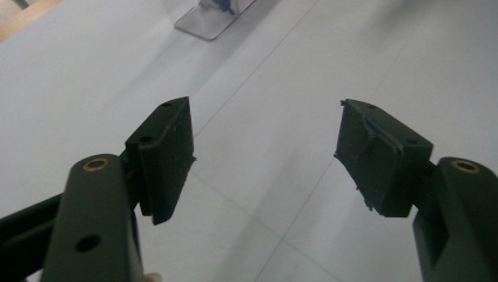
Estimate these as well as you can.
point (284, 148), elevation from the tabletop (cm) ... 0.0
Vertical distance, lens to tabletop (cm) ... 15.8
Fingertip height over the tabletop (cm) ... 6.7
